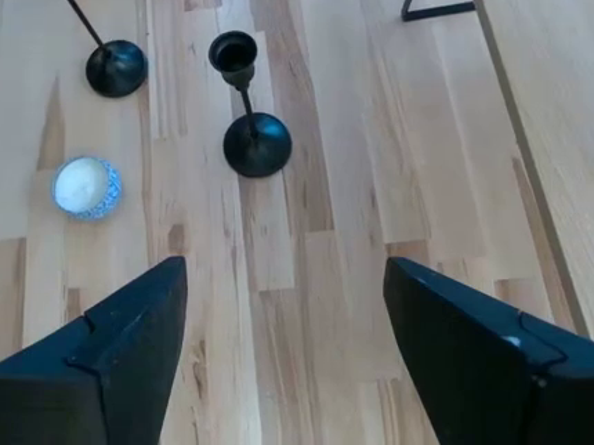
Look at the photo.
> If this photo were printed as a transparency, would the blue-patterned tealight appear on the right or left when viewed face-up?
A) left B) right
A
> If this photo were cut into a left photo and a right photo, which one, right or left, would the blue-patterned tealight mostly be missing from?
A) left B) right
B
